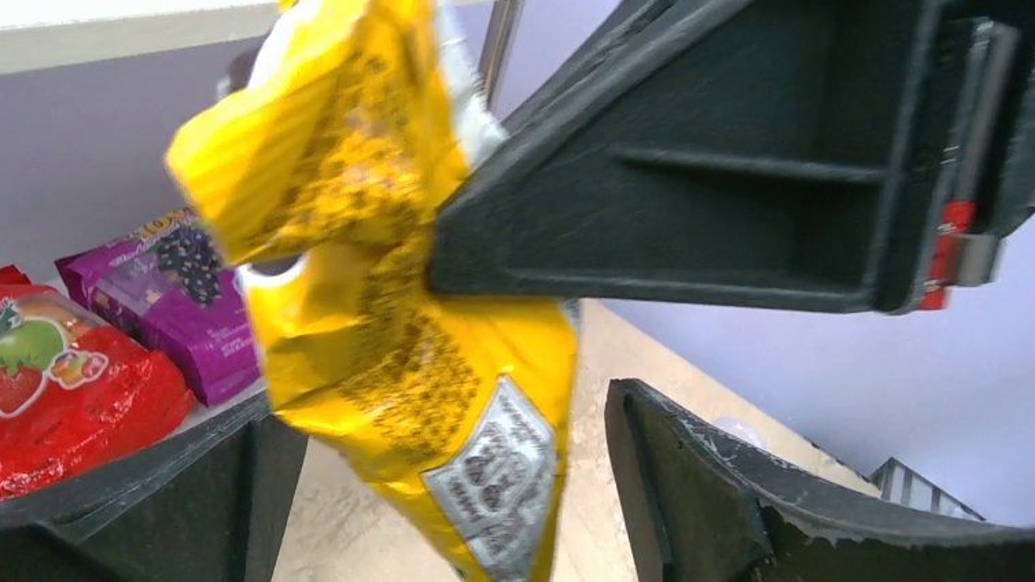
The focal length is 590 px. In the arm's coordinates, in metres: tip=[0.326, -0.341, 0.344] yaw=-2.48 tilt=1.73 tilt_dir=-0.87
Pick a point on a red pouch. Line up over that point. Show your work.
Red pouch: pixel (37, 394)
Spot straight below the gripper: (458, 393)
Gap right in the image ~ -0.206 m
Gap up in the image ~ 0.121 m
Image right, in the arm's axes = (cos(yaw), sin(yaw)) = (cos(-2.48), sin(-2.48)) = (-0.789, -0.614)
Image up, in the arm's axes = (-sin(yaw), cos(yaw)) = (0.614, -0.789)
Move = gap right * image right + gap up * image up = -0.206 * (-0.789, -0.614) + 0.121 * (0.614, -0.789) = (0.237, 0.031) m
New position = tip + move = (0.326, -0.341) + (0.237, 0.031) = (0.563, -0.310) m
Length of the move = sqrt(0.237**2 + 0.031**2) = 0.239 m
Lined up already (within 0.02 m)? 0.239 >= 0.02, so no
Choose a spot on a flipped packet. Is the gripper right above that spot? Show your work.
Flipped packet: pixel (422, 378)
Spot straight below the gripper: (458, 393)
Gap right in the image ~ -0.014 m
Gap up in the image ~ -0.040 m, ignoring height (the point only appears above the landing spot because of the viewpoint)
Image right, in the arm's axes = (cos(yaw), sin(yaw)) = (cos(-2.48), sin(-2.48)) = (-0.789, -0.614)
Image up, in the arm's axes = (-sin(yaw), cos(yaw)) = (0.614, -0.789)
Move = gap right * image right + gap up * image up = -0.014 * (-0.789, -0.614) + (-0.040) * (0.614, -0.789) = (-0.014, 0.040) m
New position = tip + move = (0.326, -0.341) + (-0.014, 0.040) = (0.312, -0.301) m
Length of the move = sqrt((-0.014)**2 + 0.040**2) = 0.042 m
Lined up (within 0.02 m)? 0.042 >= 0.02, so no
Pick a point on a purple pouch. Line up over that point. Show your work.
Purple pouch: pixel (151, 280)
Spot straight below the gripper: (458, 393)
Gap right in the image ~ -0.192 m
Gap up in the image ~ 0.231 m
Image right, in the arm's axes = (cos(yaw), sin(yaw)) = (cos(-2.48), sin(-2.48)) = (-0.789, -0.614)
Image up, in the arm's axes = (-sin(yaw), cos(yaw)) = (0.614, -0.789)
Move = gap right * image right + gap up * image up = -0.192 * (-0.789, -0.614) + 0.231 * (0.614, -0.789) = (0.293, -0.064) m
New position = tip + move = (0.326, -0.341) + (0.293, -0.064) = (0.619, -0.405) m
Length of the move = sqrt(0.293**2 + (-0.064)**2) = 0.300 m
Lined up already (within 0.02 m)? 0.300 >= 0.02, so no
